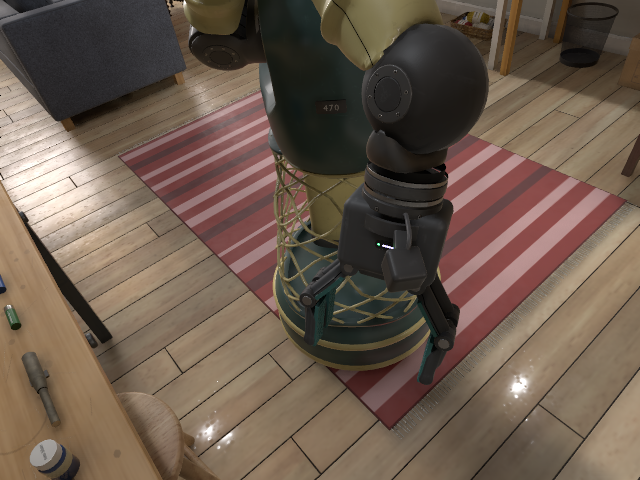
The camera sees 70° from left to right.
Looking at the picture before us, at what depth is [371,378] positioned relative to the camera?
56.56 inches

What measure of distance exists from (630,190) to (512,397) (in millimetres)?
1154

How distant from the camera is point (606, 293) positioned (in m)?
1.573

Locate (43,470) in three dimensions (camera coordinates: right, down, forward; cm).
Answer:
(-30.3, 25.2, 49.9)

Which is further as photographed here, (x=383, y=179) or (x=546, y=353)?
(x=546, y=353)

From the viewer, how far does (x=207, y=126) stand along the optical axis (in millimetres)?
2696

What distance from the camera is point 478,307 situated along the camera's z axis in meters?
1.582

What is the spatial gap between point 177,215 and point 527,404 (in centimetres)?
161.3

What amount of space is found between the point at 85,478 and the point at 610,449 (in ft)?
4.232

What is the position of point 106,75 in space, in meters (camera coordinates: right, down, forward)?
(-1.307, -1.007, 2.793)

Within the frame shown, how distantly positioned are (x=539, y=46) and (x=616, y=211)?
5.375 feet

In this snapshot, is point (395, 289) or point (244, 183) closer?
point (395, 289)

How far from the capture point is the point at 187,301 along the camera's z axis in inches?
69.07

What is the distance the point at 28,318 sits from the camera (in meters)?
0.712

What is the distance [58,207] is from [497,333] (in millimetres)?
2105

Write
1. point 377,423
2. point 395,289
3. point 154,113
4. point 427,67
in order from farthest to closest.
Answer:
point 154,113 → point 377,423 → point 395,289 → point 427,67

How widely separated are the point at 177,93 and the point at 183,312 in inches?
74.97

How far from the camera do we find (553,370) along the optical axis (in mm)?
1396

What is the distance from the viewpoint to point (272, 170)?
2303 mm

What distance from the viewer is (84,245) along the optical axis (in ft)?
6.748

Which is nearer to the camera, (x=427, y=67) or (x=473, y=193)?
(x=427, y=67)

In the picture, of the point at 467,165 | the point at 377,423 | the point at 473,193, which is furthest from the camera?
the point at 467,165

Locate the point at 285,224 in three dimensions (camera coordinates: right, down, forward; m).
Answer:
(-0.091, -0.041, 1.207)
